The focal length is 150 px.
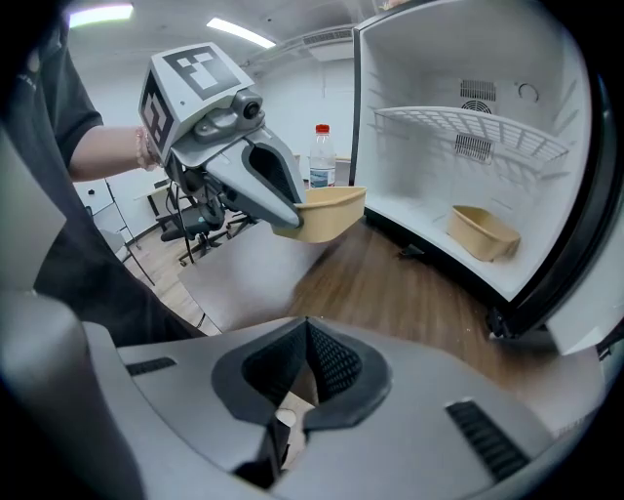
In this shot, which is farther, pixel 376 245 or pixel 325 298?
pixel 376 245

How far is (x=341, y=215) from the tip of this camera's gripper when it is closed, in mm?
112

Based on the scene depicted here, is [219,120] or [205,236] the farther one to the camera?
[205,236]

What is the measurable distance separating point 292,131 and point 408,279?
4.15 m

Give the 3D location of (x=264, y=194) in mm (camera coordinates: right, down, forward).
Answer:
(-40, -46, 125)

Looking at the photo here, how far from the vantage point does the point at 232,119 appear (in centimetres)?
9.3

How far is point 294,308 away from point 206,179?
18.3cm

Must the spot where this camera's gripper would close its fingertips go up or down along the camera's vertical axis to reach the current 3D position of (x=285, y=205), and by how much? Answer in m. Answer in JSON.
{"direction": "up", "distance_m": 0.092}

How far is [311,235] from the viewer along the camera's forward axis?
159 millimetres

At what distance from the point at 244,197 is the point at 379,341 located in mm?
141

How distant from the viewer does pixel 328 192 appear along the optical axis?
286mm

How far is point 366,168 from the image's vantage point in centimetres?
32.5

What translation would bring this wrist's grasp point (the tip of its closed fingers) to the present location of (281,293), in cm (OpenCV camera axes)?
(-3.4, 1.6, 9.9)

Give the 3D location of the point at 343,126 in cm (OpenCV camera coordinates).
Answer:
(70.9, -249.4, 254.5)

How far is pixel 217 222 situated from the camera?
1.18m

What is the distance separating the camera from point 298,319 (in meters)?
0.11

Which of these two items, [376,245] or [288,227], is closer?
[288,227]

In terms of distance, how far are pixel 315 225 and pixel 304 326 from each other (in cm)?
9.7

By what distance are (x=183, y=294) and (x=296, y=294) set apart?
1470 mm

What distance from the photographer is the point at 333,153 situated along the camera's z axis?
31.3 cm

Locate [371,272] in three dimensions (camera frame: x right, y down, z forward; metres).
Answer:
(0.103, 0.045, 0.232)

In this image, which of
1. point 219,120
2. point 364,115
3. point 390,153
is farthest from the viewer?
point 390,153

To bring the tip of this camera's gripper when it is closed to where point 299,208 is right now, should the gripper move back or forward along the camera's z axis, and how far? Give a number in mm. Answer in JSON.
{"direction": "forward", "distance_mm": 41}

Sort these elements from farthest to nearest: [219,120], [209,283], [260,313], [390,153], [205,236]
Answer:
[205,236] > [390,153] > [209,283] > [260,313] > [219,120]

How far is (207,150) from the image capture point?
0.09 metres

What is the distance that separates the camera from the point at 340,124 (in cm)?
255.2

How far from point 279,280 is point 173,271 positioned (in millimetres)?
1809
